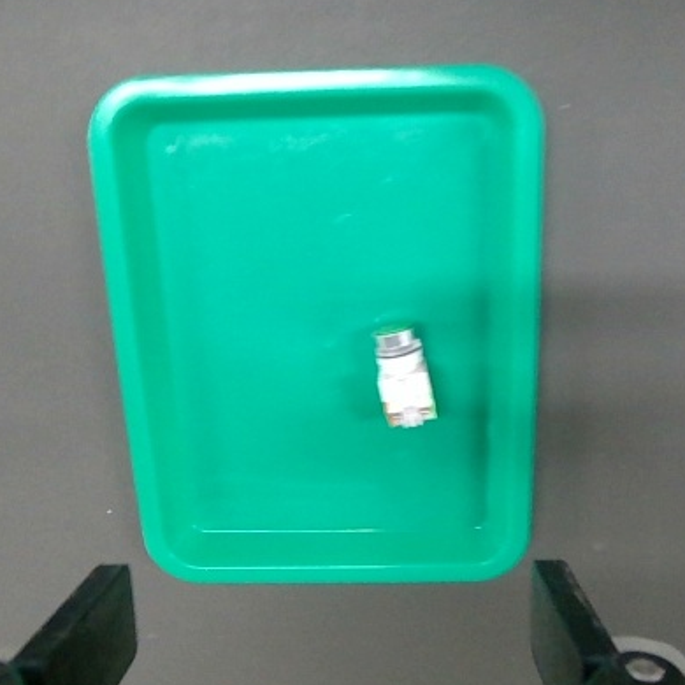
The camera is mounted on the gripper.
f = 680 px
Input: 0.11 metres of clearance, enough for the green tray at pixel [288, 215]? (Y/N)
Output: N.
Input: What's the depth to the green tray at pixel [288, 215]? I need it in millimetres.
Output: About 431 millimetres.
